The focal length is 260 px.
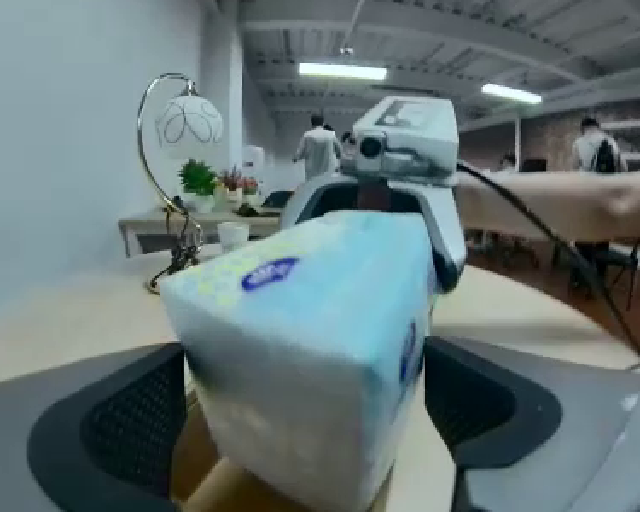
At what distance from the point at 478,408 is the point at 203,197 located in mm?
1438

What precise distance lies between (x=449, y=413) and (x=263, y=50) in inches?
212.21

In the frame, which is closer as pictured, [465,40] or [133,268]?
[133,268]

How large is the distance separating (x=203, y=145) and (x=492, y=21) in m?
4.645

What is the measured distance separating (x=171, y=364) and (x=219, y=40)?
3321 millimetres

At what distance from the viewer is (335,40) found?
11.353 feet

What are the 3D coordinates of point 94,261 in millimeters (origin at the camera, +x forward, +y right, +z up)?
(1068, -1166, -61)

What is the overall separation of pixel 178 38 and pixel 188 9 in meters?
0.440

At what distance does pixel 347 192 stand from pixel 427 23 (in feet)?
13.318

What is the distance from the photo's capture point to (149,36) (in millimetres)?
1194

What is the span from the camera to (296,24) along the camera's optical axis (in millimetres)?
2421

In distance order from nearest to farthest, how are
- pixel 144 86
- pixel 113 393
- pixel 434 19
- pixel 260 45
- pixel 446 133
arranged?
1. pixel 113 393
2. pixel 446 133
3. pixel 144 86
4. pixel 434 19
5. pixel 260 45

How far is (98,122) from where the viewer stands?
96.7cm

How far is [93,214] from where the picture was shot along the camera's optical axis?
3.388ft

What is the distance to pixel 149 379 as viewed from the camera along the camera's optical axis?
0.059m

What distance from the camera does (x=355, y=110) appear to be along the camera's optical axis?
5.470 meters

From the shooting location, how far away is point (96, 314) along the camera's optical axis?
0.338 meters

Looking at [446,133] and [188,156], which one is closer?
[446,133]

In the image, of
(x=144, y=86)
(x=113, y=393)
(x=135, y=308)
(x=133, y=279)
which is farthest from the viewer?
(x=144, y=86)

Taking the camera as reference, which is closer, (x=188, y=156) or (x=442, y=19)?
(x=188, y=156)

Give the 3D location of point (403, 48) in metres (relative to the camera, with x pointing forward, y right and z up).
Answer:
(3.561, 1.532, 3.555)

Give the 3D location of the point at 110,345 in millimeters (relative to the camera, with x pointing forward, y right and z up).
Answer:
(278, -277, -129)

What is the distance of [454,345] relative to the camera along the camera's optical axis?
0.078 metres
